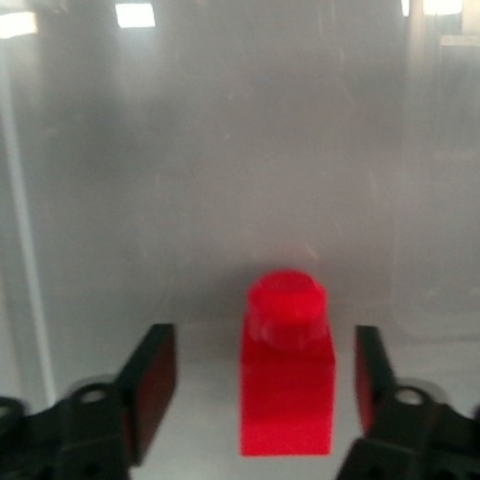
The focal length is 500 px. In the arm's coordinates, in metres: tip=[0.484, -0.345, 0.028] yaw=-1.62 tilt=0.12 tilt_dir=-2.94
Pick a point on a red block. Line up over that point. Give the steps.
Red block: pixel (286, 365)
Spot straight below the gripper: (263, 369)
Gap right in the image ≈ 0.008 m
Gap up in the image ≈ 0.006 m
Image right, in the arm's axes = (cos(yaw), sin(yaw)) = (cos(-1.62), sin(-1.62)) = (-0.049, -0.999)
Image up, in the arm's axes = (-sin(yaw), cos(yaw)) = (0.999, -0.049)
Move = gap right × image right + gap up × image up = 0.008 × (-0.049, -0.999) + 0.006 × (0.999, -0.049) = (0.006, -0.008) m
New position = tip + move = (0.484, -0.345) + (0.006, -0.008) = (0.490, -0.353) m
Distance to move = √(0.006² + (-0.008)²) = 0.010 m
Already lined up (within 0.02 m)? 0.010 < 0.02, so yes
